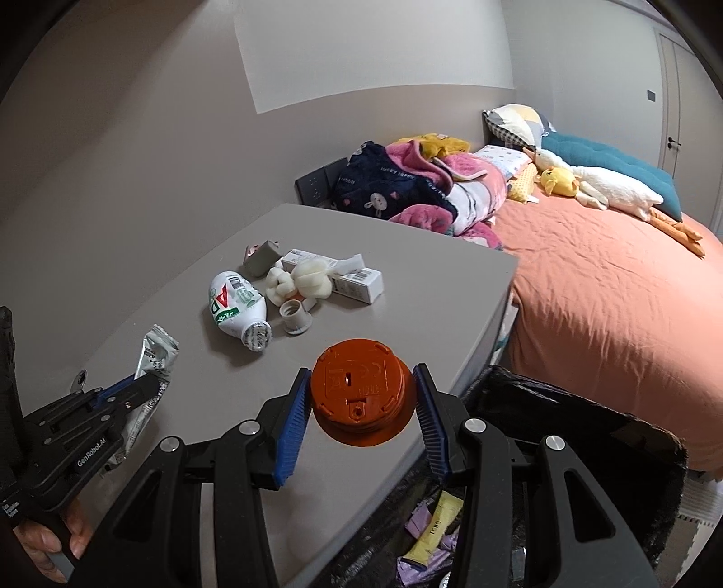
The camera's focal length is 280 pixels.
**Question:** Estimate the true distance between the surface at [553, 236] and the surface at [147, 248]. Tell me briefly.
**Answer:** About 114 cm.

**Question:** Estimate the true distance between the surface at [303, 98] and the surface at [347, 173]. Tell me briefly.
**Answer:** About 22 cm.

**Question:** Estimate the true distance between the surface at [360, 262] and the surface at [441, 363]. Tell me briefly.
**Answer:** About 14 cm.

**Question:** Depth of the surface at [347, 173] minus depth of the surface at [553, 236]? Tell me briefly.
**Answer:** Looks like -18 cm.

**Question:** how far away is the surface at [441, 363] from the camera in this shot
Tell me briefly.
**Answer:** The depth is 24 cm.

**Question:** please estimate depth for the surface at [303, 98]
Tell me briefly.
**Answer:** It's about 49 cm away.

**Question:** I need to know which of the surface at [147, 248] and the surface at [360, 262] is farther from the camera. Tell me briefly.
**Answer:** The surface at [147, 248] is deeper.

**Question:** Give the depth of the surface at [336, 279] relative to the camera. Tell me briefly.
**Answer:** Somewhere near 31 cm.

